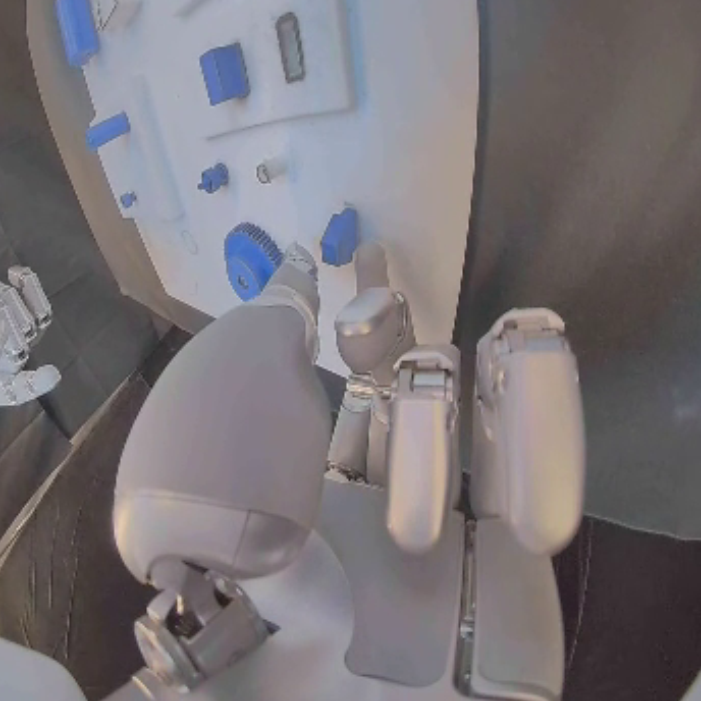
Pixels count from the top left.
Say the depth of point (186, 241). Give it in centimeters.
24.2 cm
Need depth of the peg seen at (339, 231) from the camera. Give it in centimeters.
12.7 cm
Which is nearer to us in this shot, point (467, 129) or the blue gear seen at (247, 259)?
point (467, 129)
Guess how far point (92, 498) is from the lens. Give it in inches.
24.1 in
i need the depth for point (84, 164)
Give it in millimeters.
290 mm
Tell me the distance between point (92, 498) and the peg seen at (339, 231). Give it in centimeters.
106.9 cm
